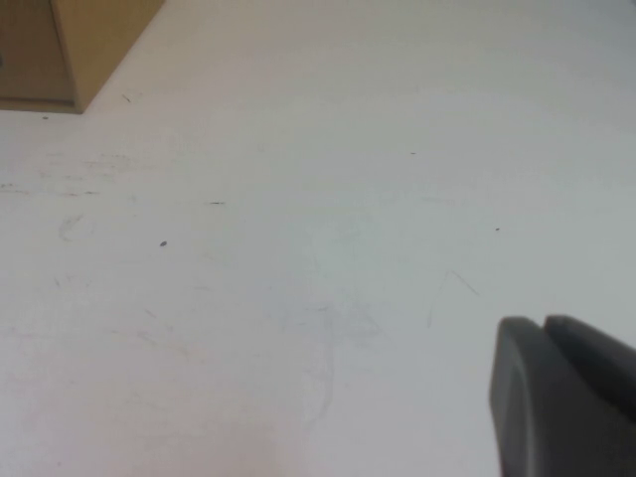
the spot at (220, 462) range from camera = 0.24m
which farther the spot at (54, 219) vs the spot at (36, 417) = The spot at (54, 219)
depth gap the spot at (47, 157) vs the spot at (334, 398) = 0.14m
